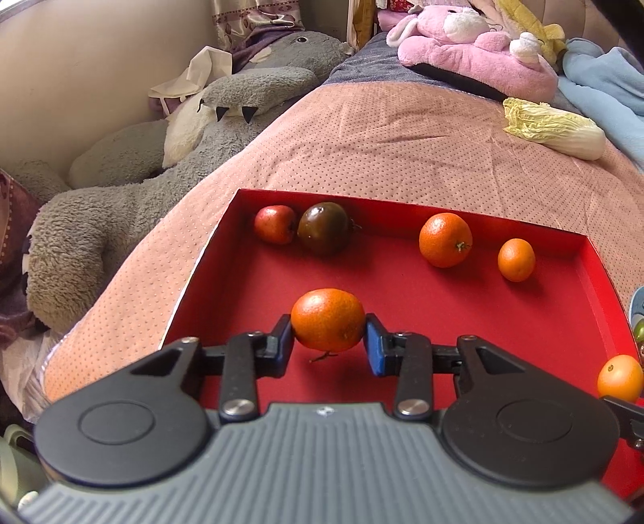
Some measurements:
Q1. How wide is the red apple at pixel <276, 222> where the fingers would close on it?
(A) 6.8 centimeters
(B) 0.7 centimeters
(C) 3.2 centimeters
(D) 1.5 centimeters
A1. C

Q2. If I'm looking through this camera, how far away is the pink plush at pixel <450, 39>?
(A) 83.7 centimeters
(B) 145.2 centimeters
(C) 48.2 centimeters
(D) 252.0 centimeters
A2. C

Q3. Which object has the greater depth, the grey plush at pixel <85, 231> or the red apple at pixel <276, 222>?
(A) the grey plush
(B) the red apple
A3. A

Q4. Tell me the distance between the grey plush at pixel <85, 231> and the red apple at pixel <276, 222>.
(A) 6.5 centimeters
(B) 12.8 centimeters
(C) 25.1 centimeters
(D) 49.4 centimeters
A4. D

